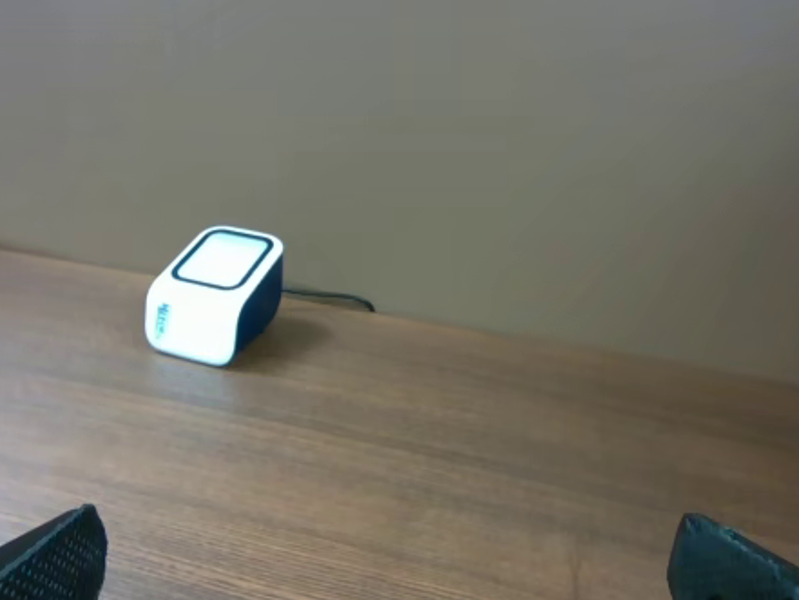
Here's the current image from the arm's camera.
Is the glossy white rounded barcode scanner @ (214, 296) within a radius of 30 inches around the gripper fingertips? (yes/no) Yes
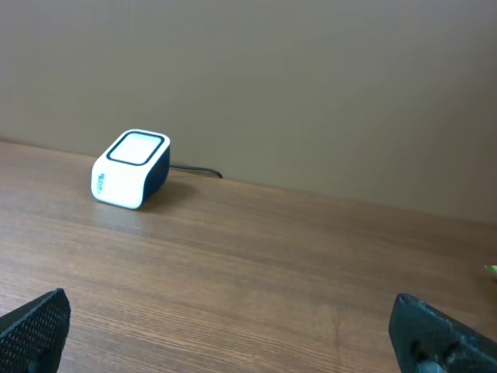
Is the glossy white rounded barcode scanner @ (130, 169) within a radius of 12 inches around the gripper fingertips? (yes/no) No
